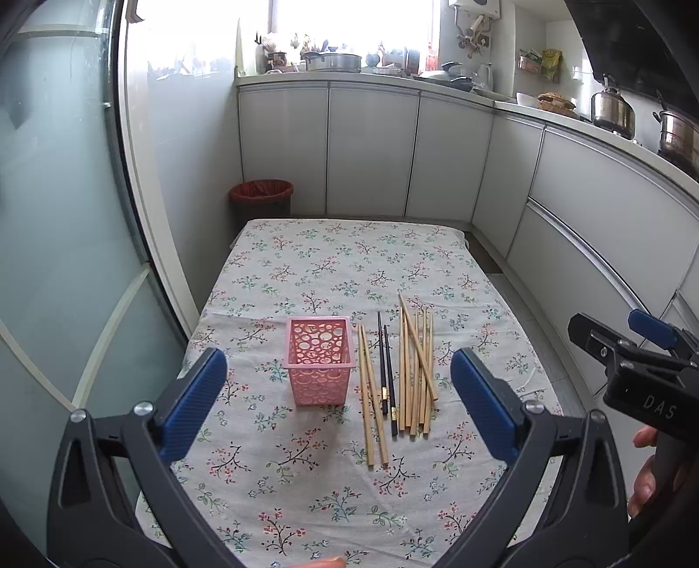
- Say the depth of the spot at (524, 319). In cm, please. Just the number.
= 88.0
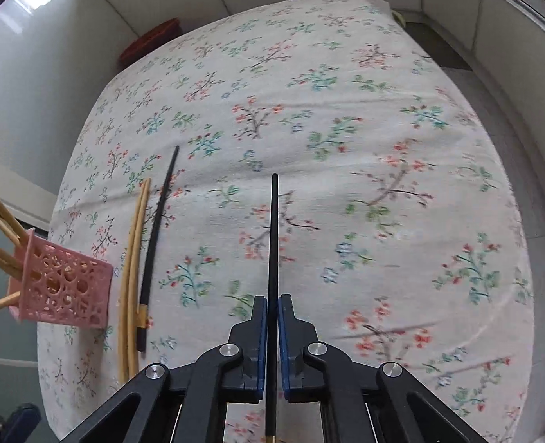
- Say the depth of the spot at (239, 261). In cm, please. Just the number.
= 16.2
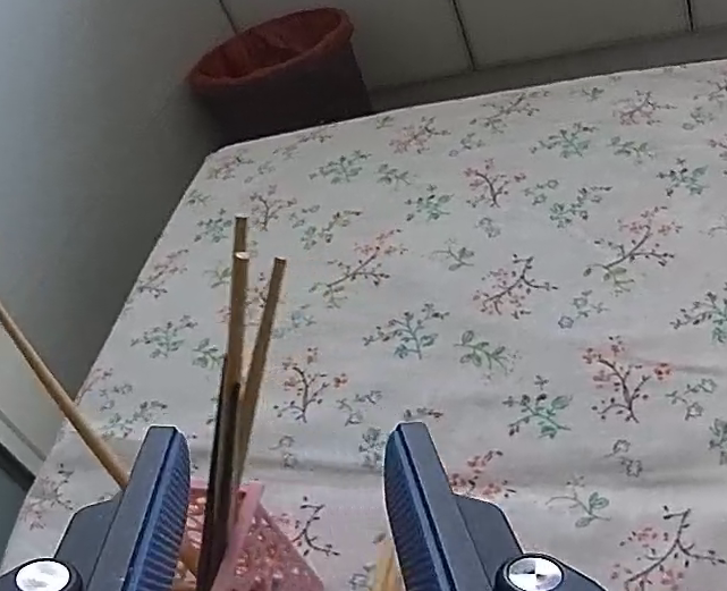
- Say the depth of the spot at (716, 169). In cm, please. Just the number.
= 46.4
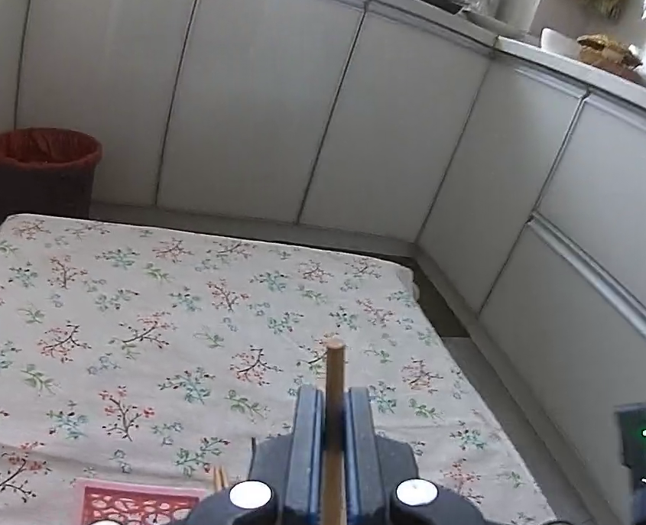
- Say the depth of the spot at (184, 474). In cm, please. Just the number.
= 34.5
